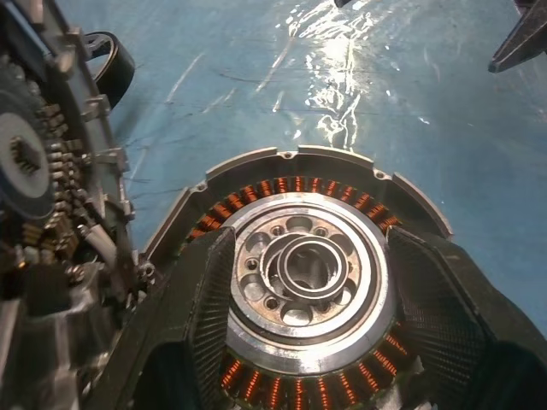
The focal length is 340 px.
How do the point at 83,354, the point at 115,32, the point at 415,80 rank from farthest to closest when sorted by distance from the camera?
the point at 115,32 → the point at 415,80 → the point at 83,354

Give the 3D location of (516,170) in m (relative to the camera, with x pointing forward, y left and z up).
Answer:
(0.152, -0.110, 0.017)

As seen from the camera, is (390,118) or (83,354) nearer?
(83,354)

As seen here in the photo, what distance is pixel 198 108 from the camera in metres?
0.198

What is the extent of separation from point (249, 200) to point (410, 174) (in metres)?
0.081

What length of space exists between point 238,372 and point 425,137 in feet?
0.467

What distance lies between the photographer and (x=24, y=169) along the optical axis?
0.064m

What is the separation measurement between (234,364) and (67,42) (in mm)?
96

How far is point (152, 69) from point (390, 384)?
0.746ft

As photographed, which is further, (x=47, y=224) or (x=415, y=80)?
(x=415, y=80)

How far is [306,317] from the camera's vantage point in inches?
3.83

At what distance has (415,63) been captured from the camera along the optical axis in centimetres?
21.6

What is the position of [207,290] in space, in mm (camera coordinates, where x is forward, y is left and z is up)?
(75, 15, -19)

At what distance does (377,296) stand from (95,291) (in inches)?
2.79

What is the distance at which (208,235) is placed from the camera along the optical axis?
10.4cm

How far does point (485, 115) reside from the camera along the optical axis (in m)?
0.177

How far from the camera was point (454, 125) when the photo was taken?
0.173m

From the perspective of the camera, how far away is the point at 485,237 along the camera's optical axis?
0.132m

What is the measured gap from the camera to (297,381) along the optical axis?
86 mm

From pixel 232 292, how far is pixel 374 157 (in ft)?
0.337

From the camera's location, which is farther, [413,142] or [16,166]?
[413,142]

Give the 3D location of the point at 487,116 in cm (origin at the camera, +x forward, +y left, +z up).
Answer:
(17.6, -11.3, 4.8)

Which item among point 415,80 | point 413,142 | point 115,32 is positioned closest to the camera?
point 413,142
